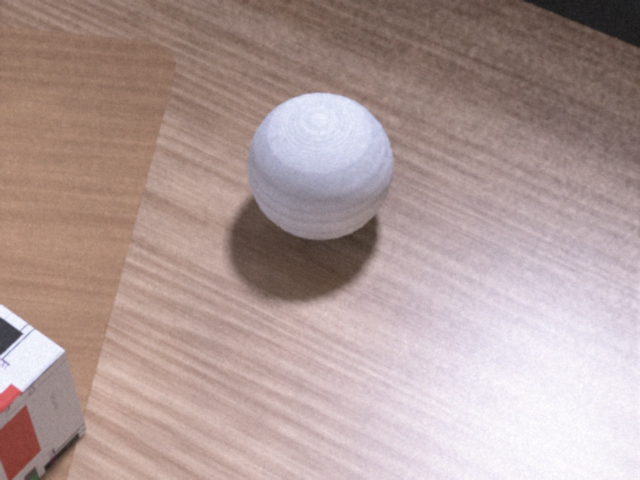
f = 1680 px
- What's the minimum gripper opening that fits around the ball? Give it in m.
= 0.055
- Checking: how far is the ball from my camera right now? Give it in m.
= 0.622
